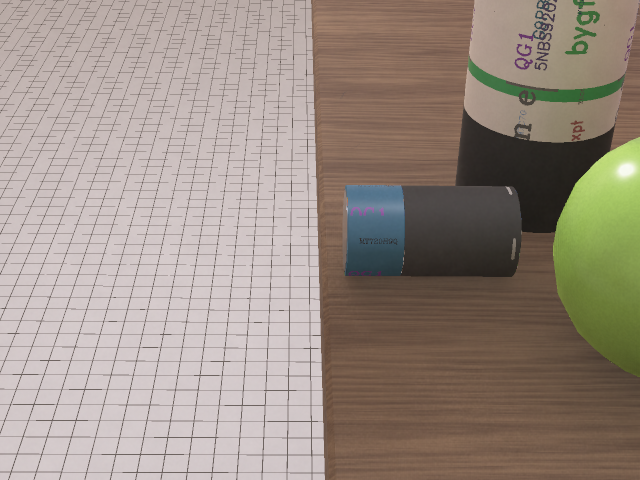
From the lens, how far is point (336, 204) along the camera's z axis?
407 mm

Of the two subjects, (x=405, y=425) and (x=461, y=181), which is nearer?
(x=405, y=425)

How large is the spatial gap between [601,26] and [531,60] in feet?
0.087

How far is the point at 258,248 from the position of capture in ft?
6.721

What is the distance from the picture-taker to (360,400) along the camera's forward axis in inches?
12.02

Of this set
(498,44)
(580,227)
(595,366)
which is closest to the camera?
(580,227)

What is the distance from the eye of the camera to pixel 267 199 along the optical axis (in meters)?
2.222

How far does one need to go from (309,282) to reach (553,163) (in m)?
1.580

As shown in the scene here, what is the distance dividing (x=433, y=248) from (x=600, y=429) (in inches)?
3.33

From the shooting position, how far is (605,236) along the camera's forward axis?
0.934 feet

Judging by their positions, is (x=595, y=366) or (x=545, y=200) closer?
(x=595, y=366)

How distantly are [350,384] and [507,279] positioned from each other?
0.085 meters

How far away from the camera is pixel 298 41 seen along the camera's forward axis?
3057 millimetres

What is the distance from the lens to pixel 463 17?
0.604 m

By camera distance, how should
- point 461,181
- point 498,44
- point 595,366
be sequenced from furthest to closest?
point 461,181 → point 498,44 → point 595,366

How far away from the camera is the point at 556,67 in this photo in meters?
0.354

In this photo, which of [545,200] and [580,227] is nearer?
[580,227]

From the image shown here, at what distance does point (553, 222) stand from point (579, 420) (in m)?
0.110

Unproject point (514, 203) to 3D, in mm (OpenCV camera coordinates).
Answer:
(68, -13, 347)

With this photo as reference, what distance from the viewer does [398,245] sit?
34.3 centimetres

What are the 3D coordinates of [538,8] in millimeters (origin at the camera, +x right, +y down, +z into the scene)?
(76, -81, 345)

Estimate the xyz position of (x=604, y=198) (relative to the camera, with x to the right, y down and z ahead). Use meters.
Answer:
(0.083, -0.012, 0.289)
